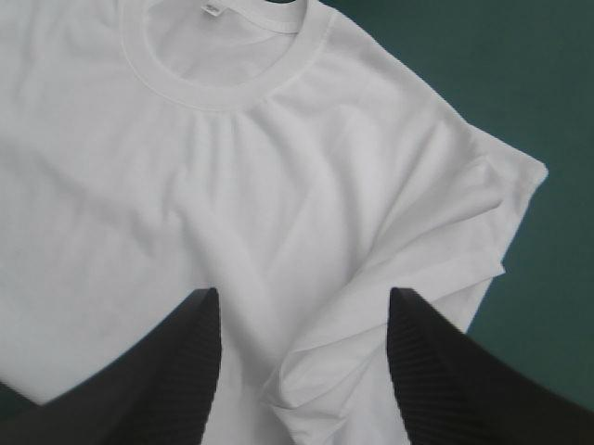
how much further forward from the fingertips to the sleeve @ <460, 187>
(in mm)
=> About 224 millimeters.
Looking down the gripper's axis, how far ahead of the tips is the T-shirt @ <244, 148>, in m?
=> About 0.244 meters.
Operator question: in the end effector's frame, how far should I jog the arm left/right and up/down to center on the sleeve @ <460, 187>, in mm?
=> 122 millimeters right, then 40 millimeters down.
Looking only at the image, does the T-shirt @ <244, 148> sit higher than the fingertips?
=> Yes.
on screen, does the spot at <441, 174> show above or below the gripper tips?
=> Above.
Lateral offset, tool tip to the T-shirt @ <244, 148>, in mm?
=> 42 millimeters left.
